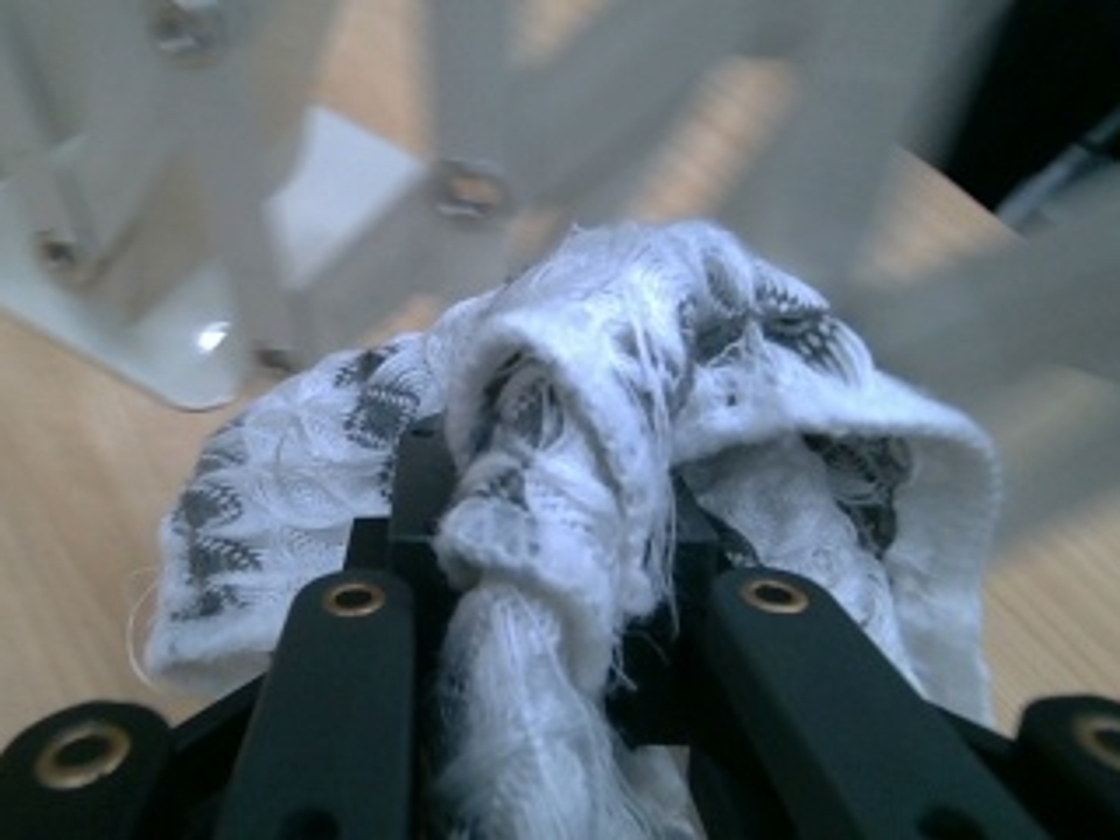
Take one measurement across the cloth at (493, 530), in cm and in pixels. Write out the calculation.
Physical span: about 10.0 cm
Edge pixels: (162, 530), (988, 530)
Span in pixels = 988 - 162 = 826 px
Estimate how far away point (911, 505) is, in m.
0.088
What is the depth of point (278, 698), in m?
0.057
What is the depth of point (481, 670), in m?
0.067
